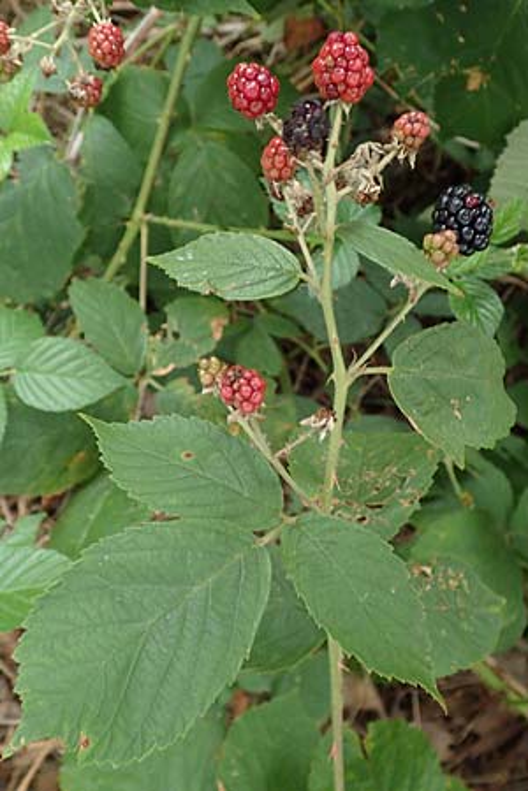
Judging from the image, the leaf with spots @ [139, 638] is about 0.073 m long.
In reality, the red blackberry @ [342, 69] is 0.017 m wide.
The leaf with spots @ [139, 638] is approximately 0.044 m in width.
